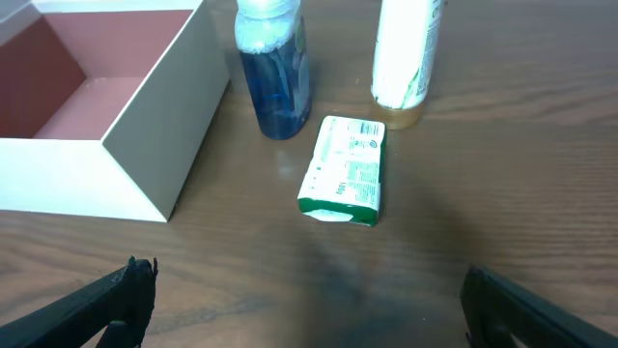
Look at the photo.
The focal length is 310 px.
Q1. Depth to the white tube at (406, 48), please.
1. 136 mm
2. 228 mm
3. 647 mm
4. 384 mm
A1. 2

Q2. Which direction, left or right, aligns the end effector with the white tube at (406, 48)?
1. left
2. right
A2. 2

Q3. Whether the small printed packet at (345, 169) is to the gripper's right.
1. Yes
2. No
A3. 1

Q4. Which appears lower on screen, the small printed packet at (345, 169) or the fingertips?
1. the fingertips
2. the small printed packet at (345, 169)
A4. 1

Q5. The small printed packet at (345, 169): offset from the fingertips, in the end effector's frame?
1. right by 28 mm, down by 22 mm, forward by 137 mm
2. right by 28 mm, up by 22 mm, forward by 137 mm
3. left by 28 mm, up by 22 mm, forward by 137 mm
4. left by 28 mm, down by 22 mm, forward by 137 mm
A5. 1

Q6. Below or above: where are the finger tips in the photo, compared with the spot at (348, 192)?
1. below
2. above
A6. 1

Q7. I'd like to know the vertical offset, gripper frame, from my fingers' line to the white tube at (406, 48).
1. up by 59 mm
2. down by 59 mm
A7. 1

